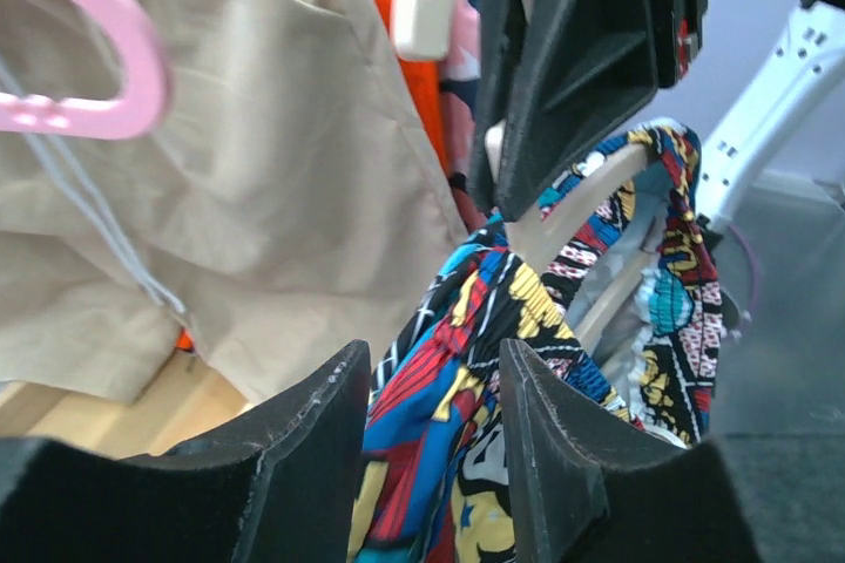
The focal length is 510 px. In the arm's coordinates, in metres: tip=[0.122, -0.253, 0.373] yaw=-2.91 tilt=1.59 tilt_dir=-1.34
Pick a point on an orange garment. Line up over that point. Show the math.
Orange garment: at (421, 75)
Spot straight below the gripper: (440, 392)
Error right in the picture ≈ -0.023 m
Error up in the picture ≈ 0.291 m
Picture right, in the arm's axes = (cos(yaw), sin(yaw)) = (cos(-2.91), sin(-2.91)) = (-0.973, -0.230)
Picture up, in the arm's axes = (-sin(yaw), cos(yaw)) = (0.230, -0.973)
Move = error right × picture right + error up × picture up = -0.023 × (-0.973, -0.230) + 0.291 × (0.230, -0.973) = (0.089, -0.278) m
New position = tip + move = (0.122, -0.253) + (0.089, -0.278) = (0.211, -0.531) m
Distance to move = √(0.089² + (-0.278)²) = 0.292 m
Lined up already (within 0.02 m)? 0.292 ≥ 0.02, so no
